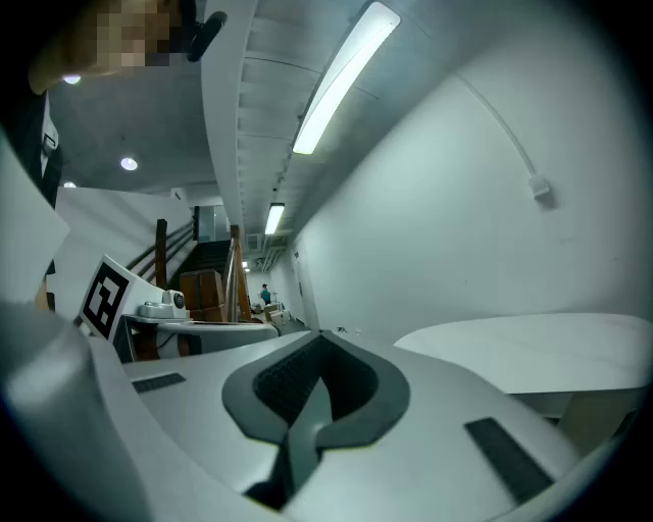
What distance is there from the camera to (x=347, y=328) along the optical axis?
6.443 ft

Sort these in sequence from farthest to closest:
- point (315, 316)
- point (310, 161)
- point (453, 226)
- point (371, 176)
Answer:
point (315, 316)
point (310, 161)
point (371, 176)
point (453, 226)

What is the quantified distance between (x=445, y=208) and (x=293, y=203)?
2.450 meters

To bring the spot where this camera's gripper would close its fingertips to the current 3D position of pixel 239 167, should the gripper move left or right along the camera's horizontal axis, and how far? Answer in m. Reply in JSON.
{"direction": "left", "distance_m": 1.017}

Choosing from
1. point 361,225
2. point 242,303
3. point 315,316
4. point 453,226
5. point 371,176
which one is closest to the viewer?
point 453,226

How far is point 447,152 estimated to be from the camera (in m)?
0.667

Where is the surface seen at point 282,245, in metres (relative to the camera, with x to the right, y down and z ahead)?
(-1.261, -0.375, 4.251)

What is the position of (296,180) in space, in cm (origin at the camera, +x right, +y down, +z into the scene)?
(-44.4, -113.2, 209.6)

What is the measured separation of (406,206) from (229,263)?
166.1cm

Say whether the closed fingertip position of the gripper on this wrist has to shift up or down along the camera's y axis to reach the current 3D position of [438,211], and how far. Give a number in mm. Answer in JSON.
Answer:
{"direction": "up", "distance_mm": 342}

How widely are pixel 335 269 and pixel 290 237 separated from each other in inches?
84.25

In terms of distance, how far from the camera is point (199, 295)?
0.510m

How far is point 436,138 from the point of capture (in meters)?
0.695

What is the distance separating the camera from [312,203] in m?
2.439

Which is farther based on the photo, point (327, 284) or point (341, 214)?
point (327, 284)

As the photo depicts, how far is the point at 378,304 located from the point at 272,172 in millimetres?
1984

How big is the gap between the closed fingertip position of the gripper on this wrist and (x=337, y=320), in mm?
2260

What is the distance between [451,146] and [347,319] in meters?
2.003

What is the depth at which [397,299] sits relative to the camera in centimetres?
119.1

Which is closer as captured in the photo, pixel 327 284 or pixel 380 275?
pixel 380 275

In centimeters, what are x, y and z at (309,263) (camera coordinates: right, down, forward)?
(-32.4, 9.6, 288.8)

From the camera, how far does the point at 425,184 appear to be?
844mm

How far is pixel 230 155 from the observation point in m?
1.094

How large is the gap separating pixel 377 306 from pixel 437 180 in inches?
45.39

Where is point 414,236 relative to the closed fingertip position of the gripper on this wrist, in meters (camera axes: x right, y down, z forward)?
(0.620, -0.210, 0.883)

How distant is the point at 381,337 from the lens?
1.398 m
